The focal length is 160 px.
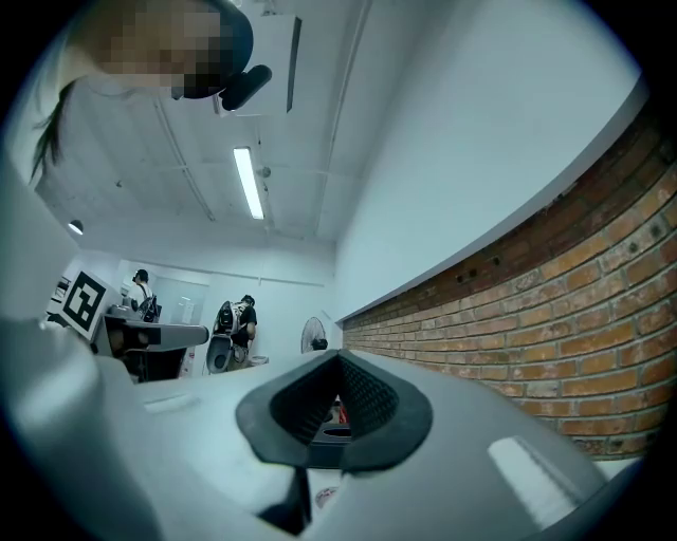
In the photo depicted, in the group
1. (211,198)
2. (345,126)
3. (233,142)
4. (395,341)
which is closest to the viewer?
(395,341)

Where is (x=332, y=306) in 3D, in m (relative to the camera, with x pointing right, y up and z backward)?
(-0.104, -0.735, -3.067)

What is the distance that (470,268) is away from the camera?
612 millimetres

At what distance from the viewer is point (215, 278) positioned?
2.81m

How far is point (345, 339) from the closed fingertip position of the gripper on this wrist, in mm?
2698

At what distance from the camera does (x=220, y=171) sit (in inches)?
84.73

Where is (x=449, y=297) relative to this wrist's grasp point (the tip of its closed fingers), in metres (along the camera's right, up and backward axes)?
(0.576, -0.091, -0.611)

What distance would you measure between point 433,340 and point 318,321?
191.1cm

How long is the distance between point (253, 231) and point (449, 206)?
3.71 meters

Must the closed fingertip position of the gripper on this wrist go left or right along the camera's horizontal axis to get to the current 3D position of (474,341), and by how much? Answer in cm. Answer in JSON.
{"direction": "right", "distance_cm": 59.0}

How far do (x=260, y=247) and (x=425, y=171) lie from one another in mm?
3314

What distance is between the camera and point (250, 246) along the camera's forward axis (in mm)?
3212

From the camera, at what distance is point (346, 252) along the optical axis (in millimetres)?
2494

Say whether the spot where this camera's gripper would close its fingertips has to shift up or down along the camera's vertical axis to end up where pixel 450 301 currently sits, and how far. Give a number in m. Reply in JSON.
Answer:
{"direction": "down", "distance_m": 0.111}

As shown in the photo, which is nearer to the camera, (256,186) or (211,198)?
(256,186)

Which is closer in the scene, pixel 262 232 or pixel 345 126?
pixel 345 126

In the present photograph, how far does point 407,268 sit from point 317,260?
2651mm

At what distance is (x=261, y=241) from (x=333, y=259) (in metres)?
1.65

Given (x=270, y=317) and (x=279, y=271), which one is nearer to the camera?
(x=270, y=317)

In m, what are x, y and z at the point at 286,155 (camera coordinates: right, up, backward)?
(-0.751, 1.649, -1.971)

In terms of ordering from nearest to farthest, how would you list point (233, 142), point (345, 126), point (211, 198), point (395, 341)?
point (395, 341) → point (345, 126) → point (233, 142) → point (211, 198)

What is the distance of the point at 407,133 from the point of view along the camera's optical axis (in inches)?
36.10

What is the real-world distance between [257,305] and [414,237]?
2912 mm

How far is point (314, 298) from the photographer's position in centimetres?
308.8

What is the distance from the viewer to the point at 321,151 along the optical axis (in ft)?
6.31

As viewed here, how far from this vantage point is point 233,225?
10.818ft

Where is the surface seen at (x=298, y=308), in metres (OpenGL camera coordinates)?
(-0.749, -0.740, -2.961)
